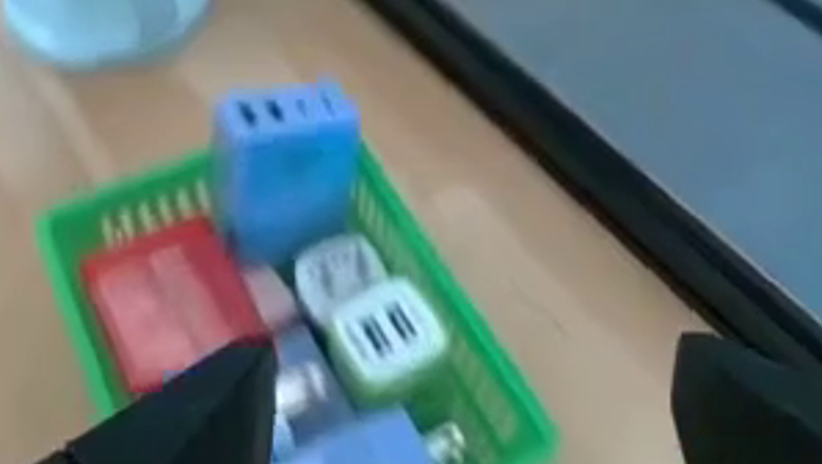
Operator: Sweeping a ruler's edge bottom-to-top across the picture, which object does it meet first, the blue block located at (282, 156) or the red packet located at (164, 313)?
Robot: the red packet
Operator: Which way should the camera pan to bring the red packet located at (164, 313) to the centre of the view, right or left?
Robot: left
